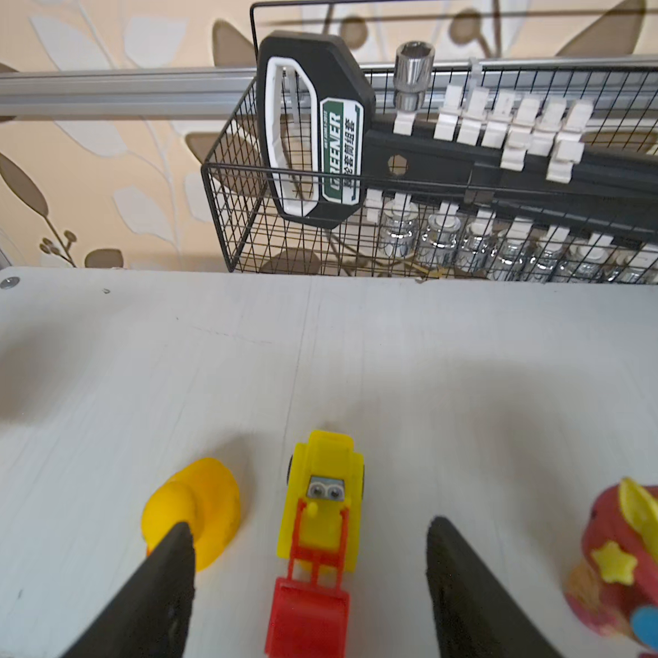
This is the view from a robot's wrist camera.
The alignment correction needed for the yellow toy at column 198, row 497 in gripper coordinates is 4.2 centimeters to the left and 3.5 centimeters down.
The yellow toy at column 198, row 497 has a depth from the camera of 15.0 centimeters.
